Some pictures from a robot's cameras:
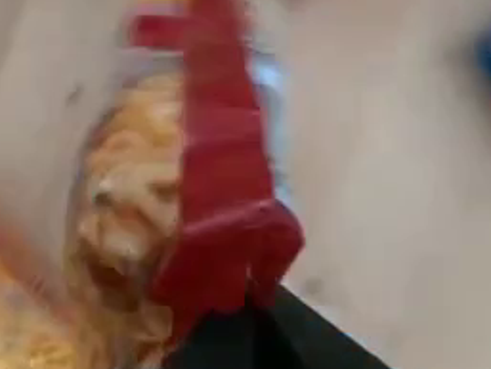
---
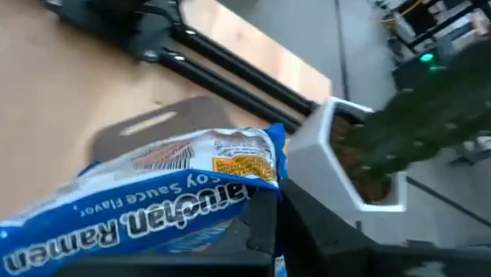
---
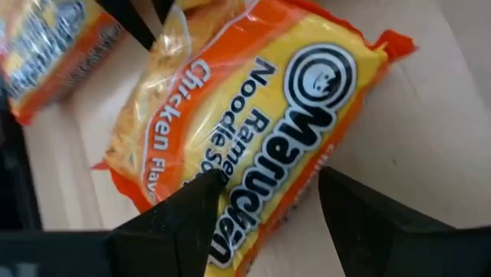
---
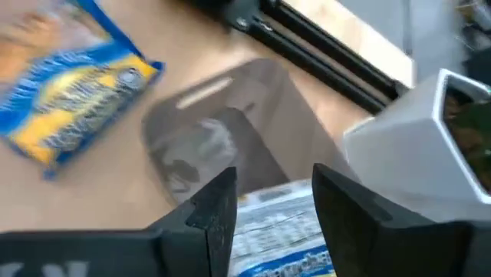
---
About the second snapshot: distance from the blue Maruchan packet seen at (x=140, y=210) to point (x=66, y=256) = 3 centimeters
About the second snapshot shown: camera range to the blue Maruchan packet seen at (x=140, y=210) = 10 centimeters
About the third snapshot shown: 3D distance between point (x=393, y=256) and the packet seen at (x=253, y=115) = 6 centimeters
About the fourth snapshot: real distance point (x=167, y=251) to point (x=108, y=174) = 20 centimeters
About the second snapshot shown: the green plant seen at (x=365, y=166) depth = 29 centimeters
